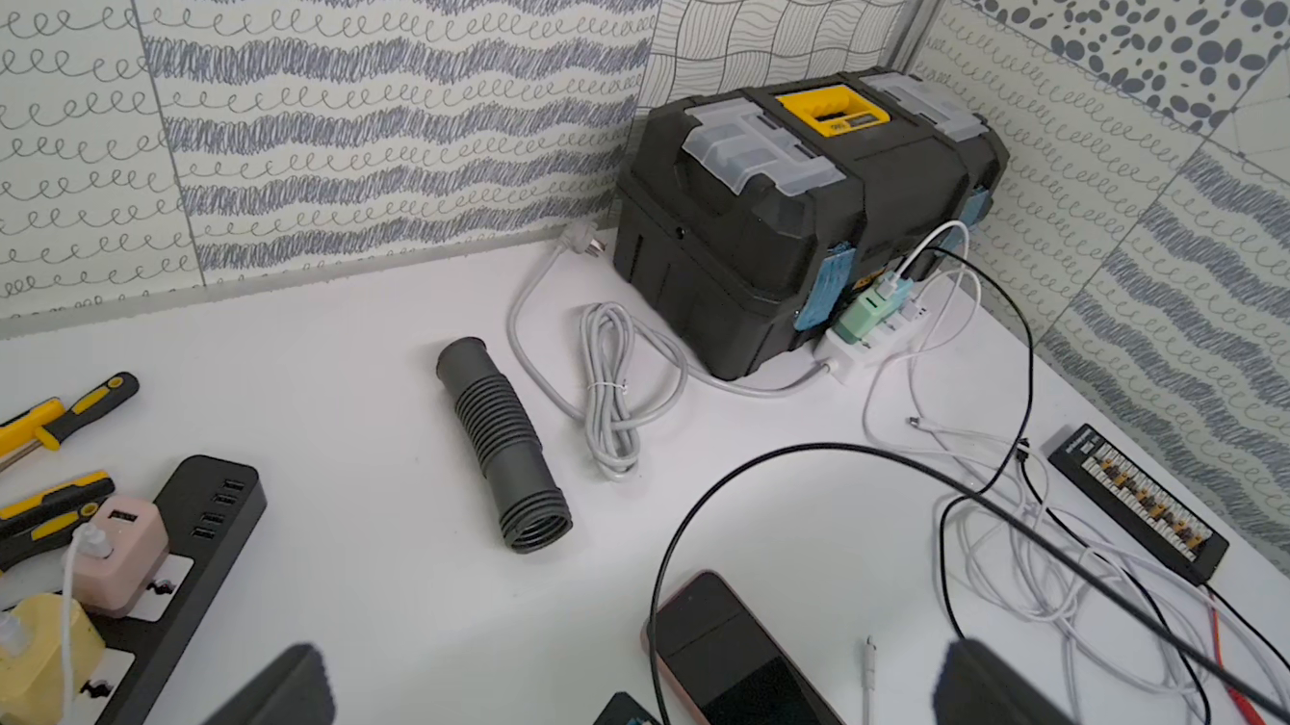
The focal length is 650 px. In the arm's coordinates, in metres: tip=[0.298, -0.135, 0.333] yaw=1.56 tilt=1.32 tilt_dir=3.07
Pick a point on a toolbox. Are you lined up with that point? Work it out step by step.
Toolbox: pixel (802, 218)
Going straight down, the gripper lands: below the image
Offset right in the image ≈ 0.167 m
Offset up in the image ≈ 0.387 m
Image right, in the arm's axes = (cos(yaw), sin(yaw)) = (cos(1.56), sin(1.56)) = (0.011, 1.000)
Image up, in the arm's axes = (-sin(yaw), cos(yaw)) = (-1.000, 0.011)
Move = offset right × image right + offset up × image up = 0.167 × (0.011, 1.000) + 0.387 × (-1.000, 0.011) = (-0.385, 0.171) m
Target = tip + move = (0.298, -0.135) + (-0.385, 0.171) = (-0.087, 0.036) m
Distance to move = √((-0.385)² + 0.171²) = 0.421 m
Lined up (within 0.02 m)? 0.421 ≥ 0.02, so no
